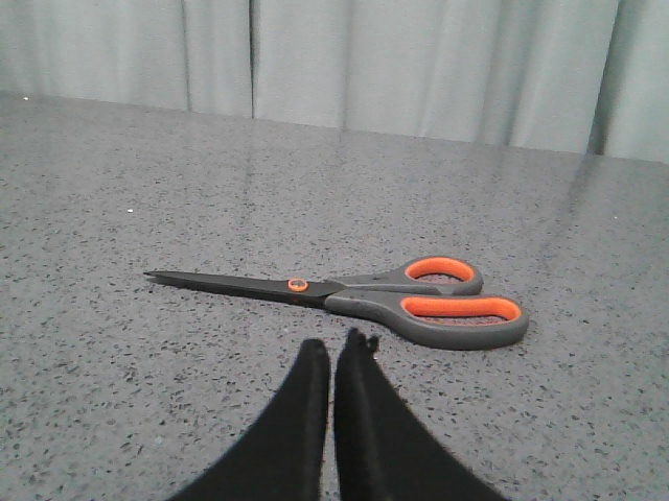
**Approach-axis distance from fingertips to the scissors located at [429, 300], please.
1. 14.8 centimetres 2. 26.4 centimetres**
1

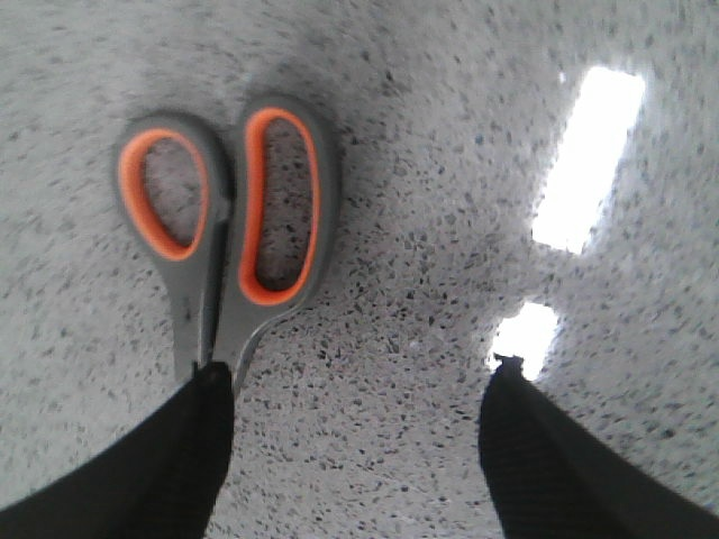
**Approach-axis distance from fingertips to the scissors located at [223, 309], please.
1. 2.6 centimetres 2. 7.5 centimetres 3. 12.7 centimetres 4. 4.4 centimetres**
2

